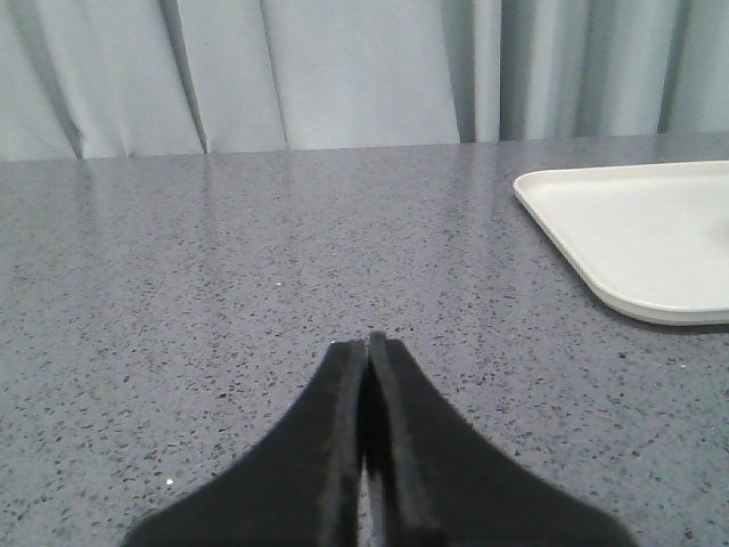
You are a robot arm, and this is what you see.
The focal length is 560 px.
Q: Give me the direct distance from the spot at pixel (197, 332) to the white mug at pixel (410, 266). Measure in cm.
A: Not in view.
Q: How far off is the spot at pixel (285, 458) from whoever took this picture? Measure in cm.
A: 6.9 cm.
Q: Using depth, how far is the spot at pixel (327, 33) from the spot at pixel (676, 442)? Measure in cm.
A: 46.7 cm.
